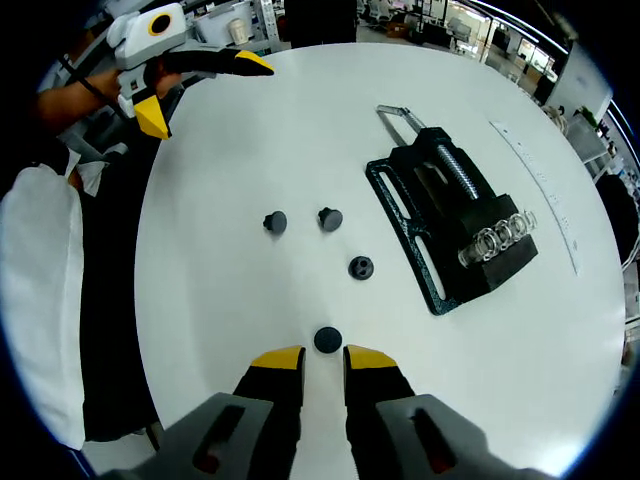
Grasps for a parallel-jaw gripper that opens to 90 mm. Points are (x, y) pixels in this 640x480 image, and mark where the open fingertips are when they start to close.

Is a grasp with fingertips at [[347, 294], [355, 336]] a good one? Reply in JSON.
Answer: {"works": false, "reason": "misses"}

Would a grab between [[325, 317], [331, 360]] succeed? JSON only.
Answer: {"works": true}

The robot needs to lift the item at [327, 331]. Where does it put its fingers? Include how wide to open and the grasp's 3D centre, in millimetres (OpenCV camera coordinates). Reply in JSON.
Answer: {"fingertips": [[302, 328], [354, 349]], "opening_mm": 41, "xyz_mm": [4, 67, 142]}

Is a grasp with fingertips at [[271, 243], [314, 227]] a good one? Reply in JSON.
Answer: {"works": false, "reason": "slips"}

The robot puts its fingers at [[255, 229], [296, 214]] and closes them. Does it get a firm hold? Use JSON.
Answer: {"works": true}

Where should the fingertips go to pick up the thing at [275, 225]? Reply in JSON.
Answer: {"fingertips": [[249, 239], [305, 210]]}

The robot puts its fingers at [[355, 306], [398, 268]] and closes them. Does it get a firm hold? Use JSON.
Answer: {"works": false, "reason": "misses"}

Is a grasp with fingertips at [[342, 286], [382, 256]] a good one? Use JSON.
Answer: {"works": true}

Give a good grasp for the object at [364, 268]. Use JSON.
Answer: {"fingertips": [[339, 288], [381, 251]]}

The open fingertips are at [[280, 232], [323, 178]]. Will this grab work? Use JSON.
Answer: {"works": false, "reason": "misses"}

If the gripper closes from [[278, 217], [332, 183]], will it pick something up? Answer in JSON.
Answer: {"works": false, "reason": "misses"}

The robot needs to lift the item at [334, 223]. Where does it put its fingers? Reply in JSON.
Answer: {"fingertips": [[301, 243], [353, 201]]}

